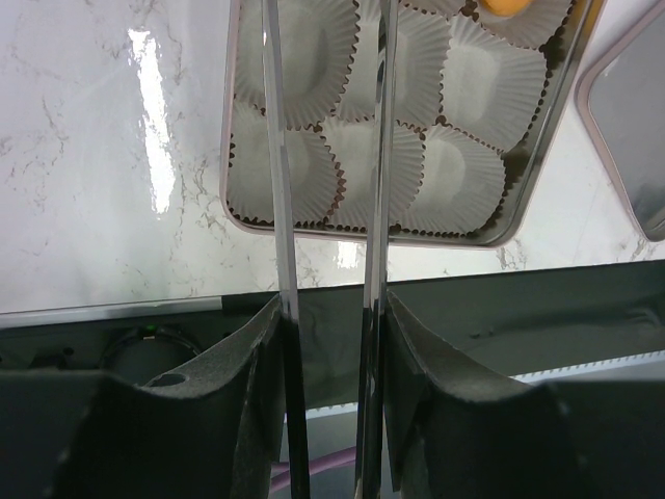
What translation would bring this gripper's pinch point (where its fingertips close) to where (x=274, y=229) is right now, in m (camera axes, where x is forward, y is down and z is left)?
(0.074, -0.031, 0.033)

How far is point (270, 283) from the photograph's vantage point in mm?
291

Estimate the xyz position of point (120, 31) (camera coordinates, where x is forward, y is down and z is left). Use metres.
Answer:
(0.205, -0.112, 0.112)

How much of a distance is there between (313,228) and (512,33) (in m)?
0.16

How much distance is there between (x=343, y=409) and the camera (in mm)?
356

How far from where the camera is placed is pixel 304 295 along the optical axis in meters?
0.30

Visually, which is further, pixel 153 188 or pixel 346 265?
pixel 346 265

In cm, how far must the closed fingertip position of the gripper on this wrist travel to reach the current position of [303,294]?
15.4

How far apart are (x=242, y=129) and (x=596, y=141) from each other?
0.26m

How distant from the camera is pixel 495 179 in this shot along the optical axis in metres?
0.27

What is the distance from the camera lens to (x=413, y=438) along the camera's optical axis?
0.07 metres

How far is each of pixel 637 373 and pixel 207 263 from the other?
1.576 feet

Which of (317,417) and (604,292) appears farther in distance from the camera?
(604,292)

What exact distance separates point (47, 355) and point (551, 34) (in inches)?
14.39

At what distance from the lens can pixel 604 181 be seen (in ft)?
1.07

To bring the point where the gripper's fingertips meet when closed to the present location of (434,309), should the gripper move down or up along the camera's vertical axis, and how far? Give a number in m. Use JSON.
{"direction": "down", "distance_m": 0.029}

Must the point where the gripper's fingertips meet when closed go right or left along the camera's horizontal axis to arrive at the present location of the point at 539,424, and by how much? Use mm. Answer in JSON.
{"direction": "right", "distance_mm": 19}

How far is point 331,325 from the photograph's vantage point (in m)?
0.32

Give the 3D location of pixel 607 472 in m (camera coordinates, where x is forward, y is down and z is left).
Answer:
(0.030, 0.016, -0.020)

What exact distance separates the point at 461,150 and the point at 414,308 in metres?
0.13

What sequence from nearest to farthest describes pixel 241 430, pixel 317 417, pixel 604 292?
pixel 241 430 < pixel 317 417 < pixel 604 292

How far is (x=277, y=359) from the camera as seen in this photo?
0.334 ft

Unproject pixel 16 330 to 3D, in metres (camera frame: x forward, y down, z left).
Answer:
(0.256, 0.050, 0.205)

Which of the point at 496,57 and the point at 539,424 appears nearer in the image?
the point at 539,424

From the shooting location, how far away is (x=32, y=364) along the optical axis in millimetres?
260

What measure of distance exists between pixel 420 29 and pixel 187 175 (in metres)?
0.15

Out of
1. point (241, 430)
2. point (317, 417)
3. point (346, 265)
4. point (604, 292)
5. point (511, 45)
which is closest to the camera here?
point (241, 430)
